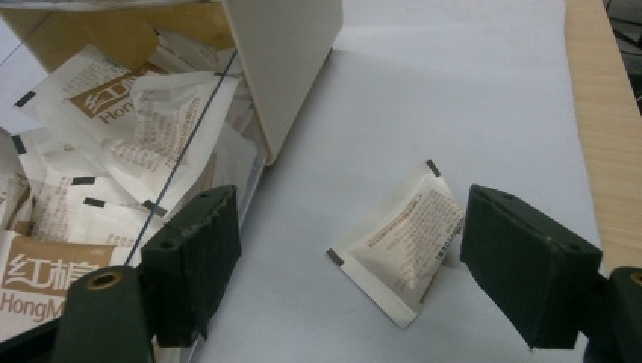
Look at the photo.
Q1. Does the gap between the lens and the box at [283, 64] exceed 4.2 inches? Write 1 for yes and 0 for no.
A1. 1

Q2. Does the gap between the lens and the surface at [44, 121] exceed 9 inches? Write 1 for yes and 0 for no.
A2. 0

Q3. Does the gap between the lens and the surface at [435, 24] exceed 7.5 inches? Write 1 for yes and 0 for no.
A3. 1

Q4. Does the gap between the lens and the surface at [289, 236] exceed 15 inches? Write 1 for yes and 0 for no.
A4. 0

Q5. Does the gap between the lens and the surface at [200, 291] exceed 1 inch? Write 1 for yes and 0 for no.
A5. 1

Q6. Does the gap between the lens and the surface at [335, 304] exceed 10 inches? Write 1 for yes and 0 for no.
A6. 0

